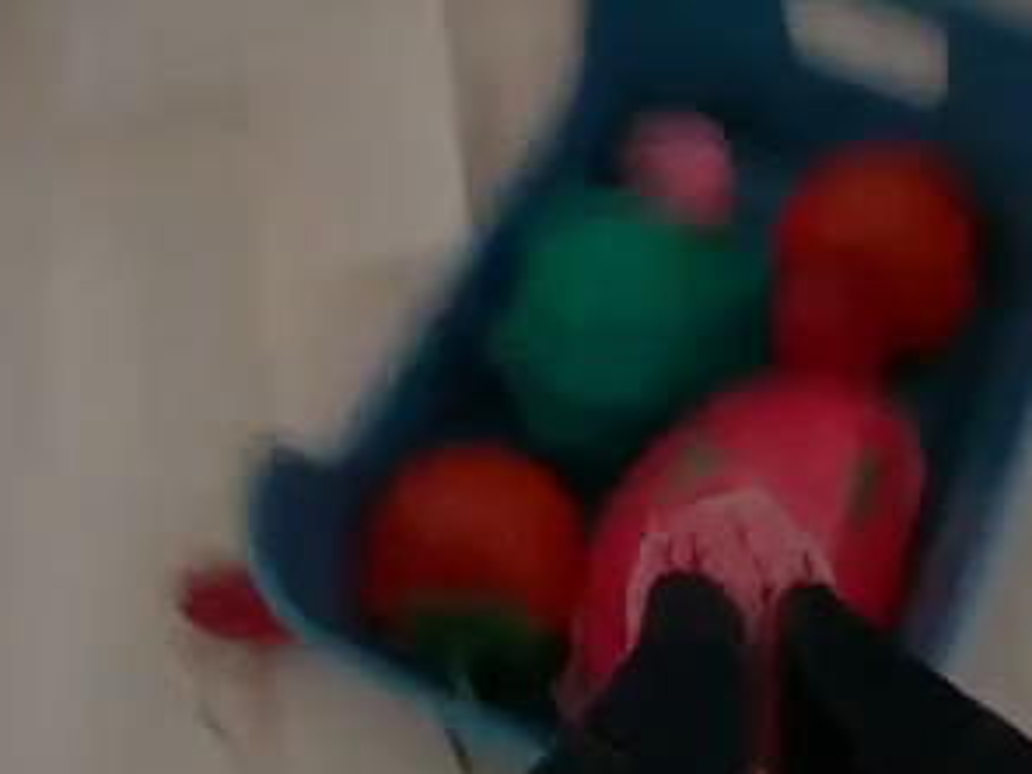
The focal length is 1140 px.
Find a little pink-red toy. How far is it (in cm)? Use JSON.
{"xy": [676, 148], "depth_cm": 22.5}
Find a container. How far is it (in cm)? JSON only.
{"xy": [760, 26], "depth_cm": 22.8}
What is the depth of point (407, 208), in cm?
25.6
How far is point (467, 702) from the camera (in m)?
0.185
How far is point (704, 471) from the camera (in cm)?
18.7
